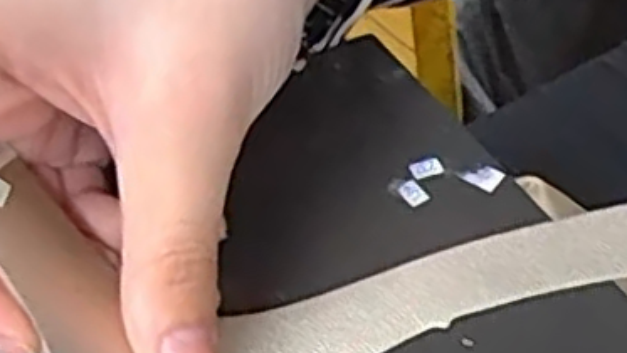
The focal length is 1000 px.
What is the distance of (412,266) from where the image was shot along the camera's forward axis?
0.22 m

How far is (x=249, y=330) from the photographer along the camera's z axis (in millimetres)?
210

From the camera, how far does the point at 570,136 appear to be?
449 mm

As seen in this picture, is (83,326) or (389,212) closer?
(83,326)

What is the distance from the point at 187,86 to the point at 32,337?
0.05 metres

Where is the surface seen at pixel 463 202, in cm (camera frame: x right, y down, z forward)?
(3.6, 0.6, 23.7)

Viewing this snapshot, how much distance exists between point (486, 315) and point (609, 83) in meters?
0.28

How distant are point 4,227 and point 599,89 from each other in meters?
0.34

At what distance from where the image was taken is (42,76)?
193 mm

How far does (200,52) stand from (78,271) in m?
0.05

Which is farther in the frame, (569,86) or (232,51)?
(569,86)

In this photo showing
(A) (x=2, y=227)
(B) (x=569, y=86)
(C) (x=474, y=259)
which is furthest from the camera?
(B) (x=569, y=86)

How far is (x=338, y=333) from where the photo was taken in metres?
0.21

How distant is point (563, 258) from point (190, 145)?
0.290ft

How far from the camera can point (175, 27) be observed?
19.6 cm

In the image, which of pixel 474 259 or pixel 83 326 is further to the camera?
pixel 474 259

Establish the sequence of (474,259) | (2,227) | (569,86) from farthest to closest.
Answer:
(569,86) > (474,259) > (2,227)

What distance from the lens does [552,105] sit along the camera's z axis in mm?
475

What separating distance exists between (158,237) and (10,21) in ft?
0.16

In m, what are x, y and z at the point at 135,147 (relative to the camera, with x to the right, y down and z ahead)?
(-0.034, -0.006, 0.192)

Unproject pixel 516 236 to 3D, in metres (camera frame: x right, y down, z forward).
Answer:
(0.047, 0.014, 0.225)

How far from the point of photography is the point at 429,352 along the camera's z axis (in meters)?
0.21

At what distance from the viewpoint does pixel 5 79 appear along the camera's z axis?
0.19 metres
